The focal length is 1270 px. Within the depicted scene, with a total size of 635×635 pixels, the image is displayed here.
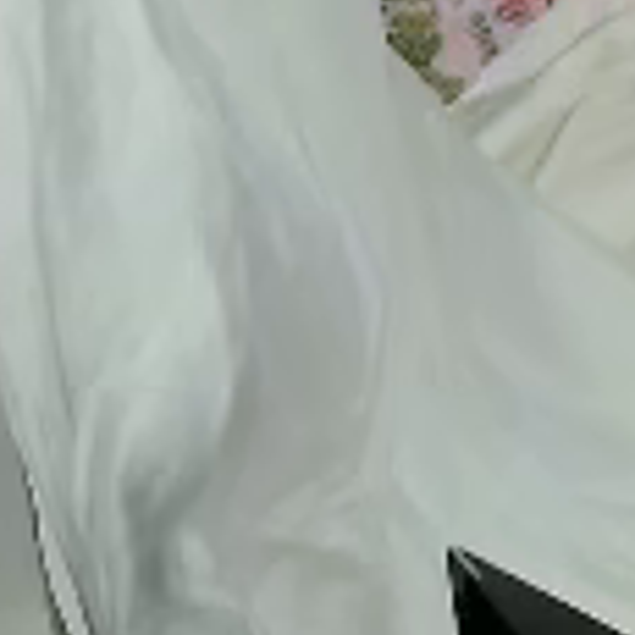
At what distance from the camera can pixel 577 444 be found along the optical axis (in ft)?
1.116

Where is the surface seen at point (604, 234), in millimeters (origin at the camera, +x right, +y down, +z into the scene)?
(79, -22, 367)

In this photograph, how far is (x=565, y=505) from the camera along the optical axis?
335 mm

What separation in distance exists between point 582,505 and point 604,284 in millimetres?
63

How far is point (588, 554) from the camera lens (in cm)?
32.8

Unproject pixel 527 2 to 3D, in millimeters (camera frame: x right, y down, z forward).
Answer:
(75, -114, 488)

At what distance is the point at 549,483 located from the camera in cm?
33.8

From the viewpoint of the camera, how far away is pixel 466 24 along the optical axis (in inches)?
19.32

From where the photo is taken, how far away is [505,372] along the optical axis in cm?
35.3

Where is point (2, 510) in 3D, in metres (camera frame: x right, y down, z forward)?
(-0.114, 0.070, 0.449)

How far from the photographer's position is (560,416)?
0.344 meters

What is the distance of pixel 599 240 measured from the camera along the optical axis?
366mm

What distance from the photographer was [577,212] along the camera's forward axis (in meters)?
0.373
